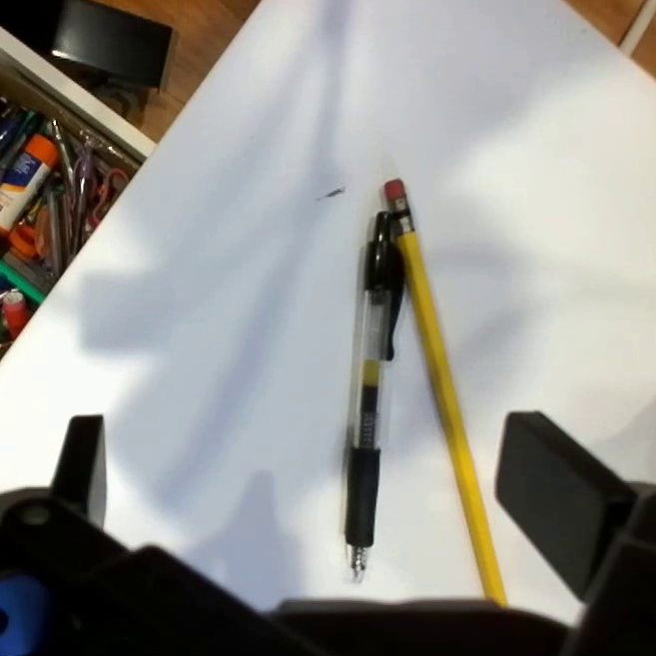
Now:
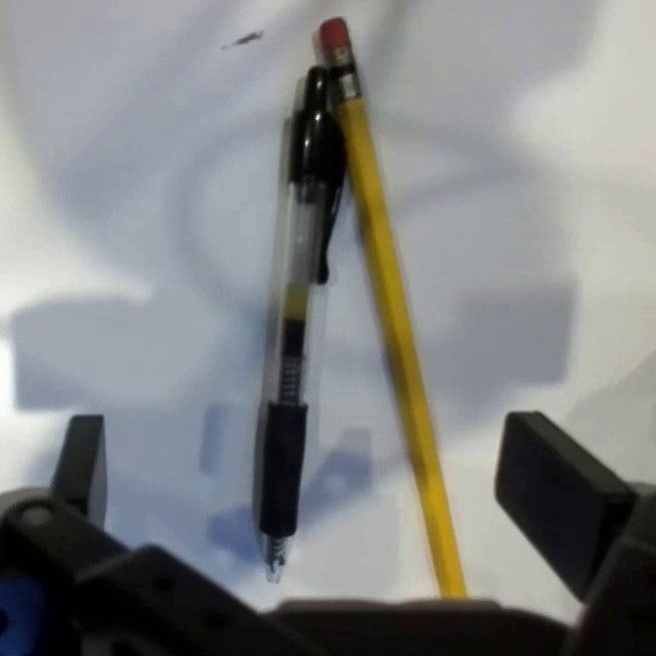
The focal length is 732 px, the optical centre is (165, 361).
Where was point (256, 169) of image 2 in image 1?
[340, 280]
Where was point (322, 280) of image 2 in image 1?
[389, 357]
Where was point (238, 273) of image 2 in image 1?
[328, 352]
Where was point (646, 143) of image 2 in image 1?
[624, 258]
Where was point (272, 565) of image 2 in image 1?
[355, 570]
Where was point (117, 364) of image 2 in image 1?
[241, 418]
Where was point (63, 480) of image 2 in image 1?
on the gripper
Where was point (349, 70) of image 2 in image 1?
[406, 213]
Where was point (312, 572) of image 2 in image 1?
[385, 577]
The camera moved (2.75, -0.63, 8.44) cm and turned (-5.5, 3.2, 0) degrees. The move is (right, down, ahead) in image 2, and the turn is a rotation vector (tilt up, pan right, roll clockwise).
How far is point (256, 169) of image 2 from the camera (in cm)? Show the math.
Match in image 1: (340, 280)
Lens distortion: small
Without the rotation = (340, 280) rotated by (5.5, -3.2, 0) degrees = (300, 209)
Shift in x = 300 - 256 = 44 px
Pixels from centre = 300 - 165 = 135 px
Depth = (focal length * move right - pixels from centre * move ahead) / shift = (732 * 2.75 - 135 * 8.44) / 44 = (2013 - 1139.4) / 44 = 873.6 / 44 = 19.9 cm
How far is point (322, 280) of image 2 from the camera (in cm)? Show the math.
Match in image 1: (389, 357)
Lens distortion: small
Without the rotation = (389, 357) rotated by (5.5, -3.2, 0) degrees = (346, 287)
Shift in x = 346 - 322 = 24 px
Pixels from centre = 346 - 165 = 181 px
Depth = (focal length * move right - pixels from centre * move ahead) / shift = (732 * 2.75 - 181 * 8.44) / 24 = (2013 - 1527.64) / 24 = 485.36 / 24 = 20.2 cm
